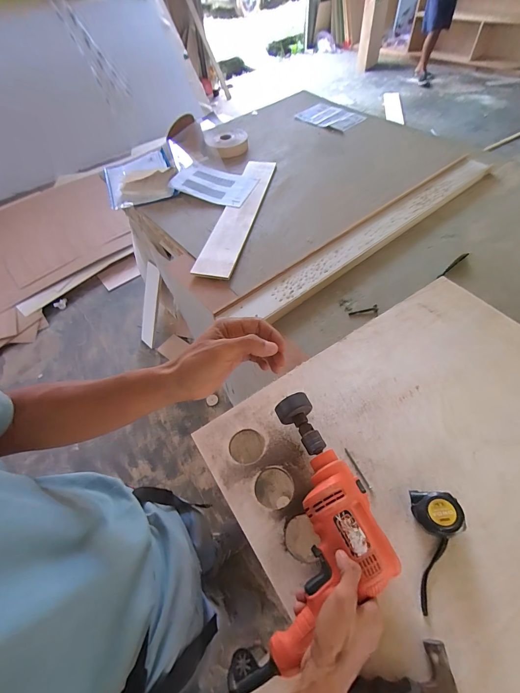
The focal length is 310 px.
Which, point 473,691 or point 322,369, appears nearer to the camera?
point 473,691

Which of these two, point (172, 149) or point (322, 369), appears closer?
point (322, 369)

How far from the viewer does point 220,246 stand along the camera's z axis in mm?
987

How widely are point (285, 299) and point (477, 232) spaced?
625 mm

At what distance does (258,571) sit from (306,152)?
5.330 feet

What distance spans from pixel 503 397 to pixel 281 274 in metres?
0.574

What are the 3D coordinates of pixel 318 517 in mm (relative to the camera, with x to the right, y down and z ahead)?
(81, 239, 437)

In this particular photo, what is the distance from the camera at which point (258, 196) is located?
111.6cm

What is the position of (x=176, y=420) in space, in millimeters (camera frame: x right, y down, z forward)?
(-395, 349, 1480)

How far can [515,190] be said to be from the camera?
3.422 feet

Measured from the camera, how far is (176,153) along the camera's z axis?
1.284 m

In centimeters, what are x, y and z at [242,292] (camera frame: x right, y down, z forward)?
(-5.1, -15.5, 89.6)

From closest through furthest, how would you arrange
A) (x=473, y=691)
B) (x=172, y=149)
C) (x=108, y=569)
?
1. (x=108, y=569)
2. (x=473, y=691)
3. (x=172, y=149)

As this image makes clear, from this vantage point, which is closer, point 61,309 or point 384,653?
point 384,653

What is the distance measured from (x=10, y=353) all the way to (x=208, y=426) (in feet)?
5.656

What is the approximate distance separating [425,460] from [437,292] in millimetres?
398

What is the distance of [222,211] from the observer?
3.570ft

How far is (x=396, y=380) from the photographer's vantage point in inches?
24.37

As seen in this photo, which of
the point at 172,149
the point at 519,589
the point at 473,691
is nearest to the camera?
the point at 473,691

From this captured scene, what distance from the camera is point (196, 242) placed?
1039 mm

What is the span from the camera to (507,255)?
0.881m

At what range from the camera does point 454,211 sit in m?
0.991

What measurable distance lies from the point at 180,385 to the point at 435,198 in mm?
1072
